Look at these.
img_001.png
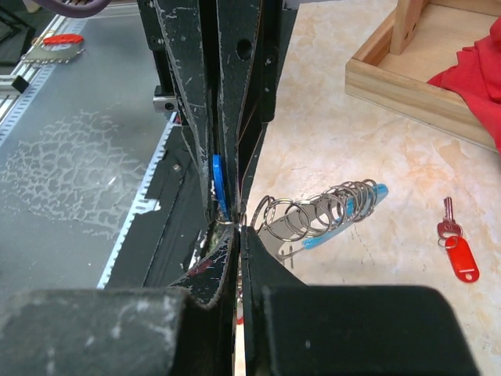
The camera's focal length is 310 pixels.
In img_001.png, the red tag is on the right.
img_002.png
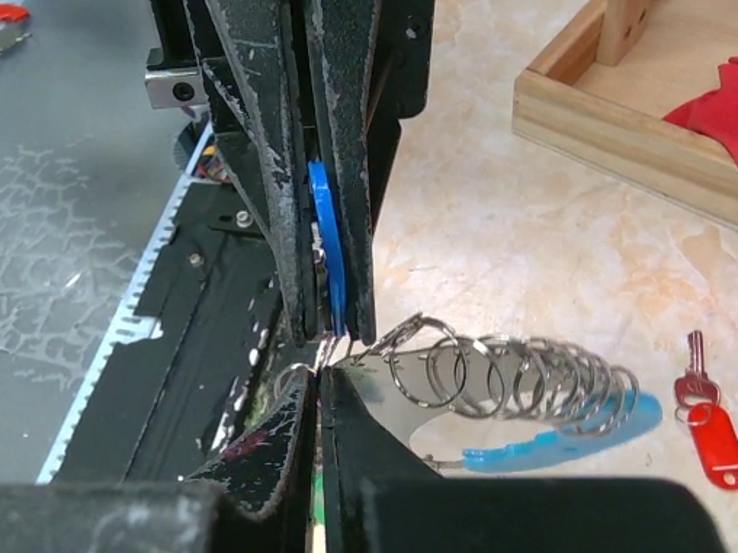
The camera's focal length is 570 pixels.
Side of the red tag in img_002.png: right.
